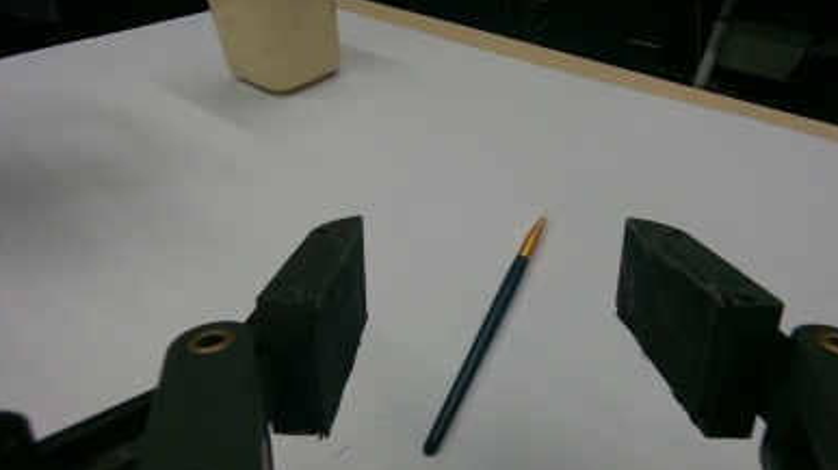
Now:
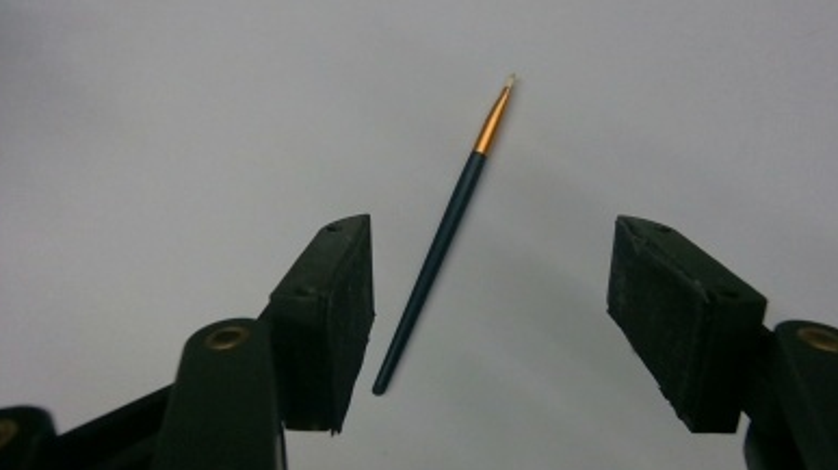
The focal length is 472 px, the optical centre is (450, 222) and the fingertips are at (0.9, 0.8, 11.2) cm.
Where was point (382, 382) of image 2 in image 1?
[432, 444]
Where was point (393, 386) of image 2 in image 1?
[443, 449]
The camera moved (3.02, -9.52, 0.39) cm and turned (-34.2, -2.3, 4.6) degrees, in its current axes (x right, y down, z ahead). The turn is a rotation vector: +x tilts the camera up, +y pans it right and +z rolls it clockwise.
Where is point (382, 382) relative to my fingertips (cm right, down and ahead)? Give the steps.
In image 1: (432, 444)
Lens distortion: small
Corrected for the turn = (432, 444) rotated by (34.2, 2.3, -4.6) degrees = (458, 147)
Parallax in y = 147 - 382 = -235 px
Pixels from centre = 147 - 222 = -75 px
Depth = (focal length * move down - pixels from centre * move ahead) / parallax = (472 * (-9.52) - (-75) * 0.39) / (-235) = (-4493.44 - (-29.25)) / (-235) = -4464.19 / (-235) = 19.0 cm
Right of the camera = (x - centre x) * depth / focal length = (382 - 450) * 19.0 / 472 = -2.7 cm
Down from the camera = (y - centre y) * depth / focal length = (382 - 222) * 19.0 / 472 = 6.4 cm
From the fingertips = (right, down, depth) - fingertips = (-2.7, 6.4, 19.0) - (0.9, 0.8, 11.2) = (-3.6, 5.6, 7.8) cm
Between the fingers? no
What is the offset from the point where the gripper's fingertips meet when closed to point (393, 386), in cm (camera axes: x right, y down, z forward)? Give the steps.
In image 1: (443, 449)
Lens distortion: small
Corrected for the turn = (443, 449) rotated by (34.2, 2.3, -4.6) degrees = (468, 151)
Parallax in y = 151 - 386 = -235 px
Pixels from centre = 151 - 222 = -71 px
Depth = (focal length * move down - pixels from centre * move ahead) / parallax = (472 * (-9.52) - (-71) * 0.39) / (-235) = (-4493.44 - (-27.69)) / (-235) = -4465.75 / (-235) = 19.0 cm
Right of the camera = (x - centre x) * depth / focal length = (393 - 450) * 19.0 / 472 = -2.3 cm
Down from the camera = (y - centre y) * depth / focal length = (386 - 222) * 19.0 / 472 = 6.6 cm
From the fingertips = (right, down, depth) - fingertips = (-2.3, 6.6, 19.0) - (0.9, 0.8, 11.2) = (-3.2, 5.8, 7.8) cm
Between the fingers? no
